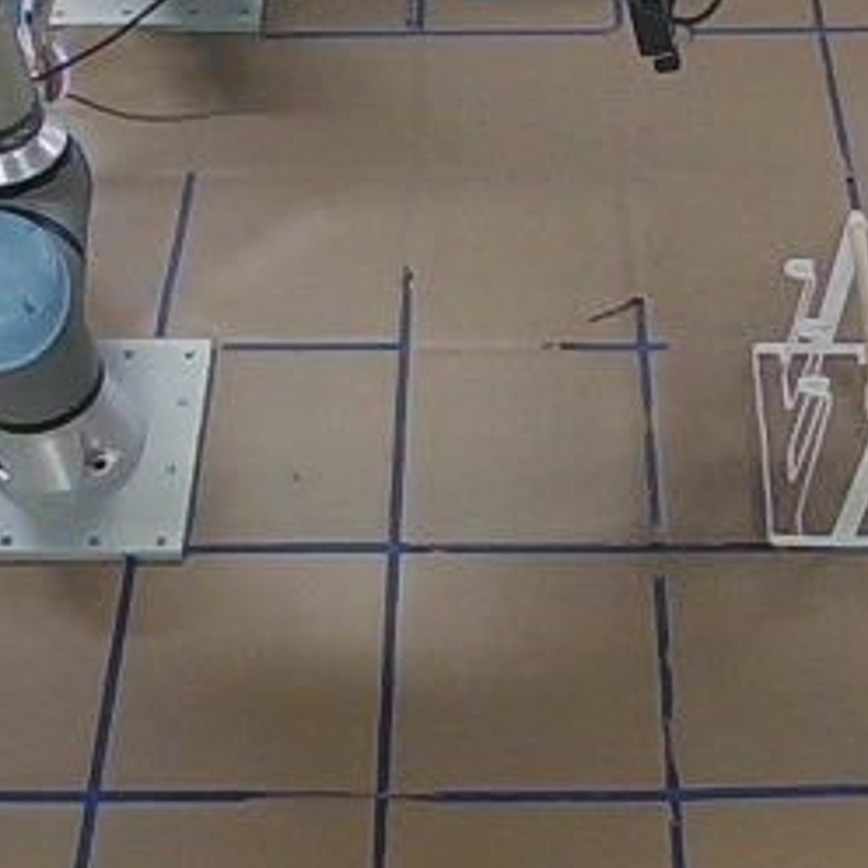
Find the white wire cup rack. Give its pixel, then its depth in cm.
(838, 439), 122.5 cm
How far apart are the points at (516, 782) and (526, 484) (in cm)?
30.0
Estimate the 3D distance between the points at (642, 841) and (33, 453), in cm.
63.7
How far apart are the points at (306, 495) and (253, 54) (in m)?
0.630
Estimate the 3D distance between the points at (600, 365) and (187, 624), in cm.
47.5
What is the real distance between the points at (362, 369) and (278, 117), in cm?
38.1
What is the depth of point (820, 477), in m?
1.214
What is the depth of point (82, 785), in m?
1.068
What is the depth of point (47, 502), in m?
1.187
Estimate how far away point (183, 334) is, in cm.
130.0
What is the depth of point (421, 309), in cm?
132.2
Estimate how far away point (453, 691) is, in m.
1.109
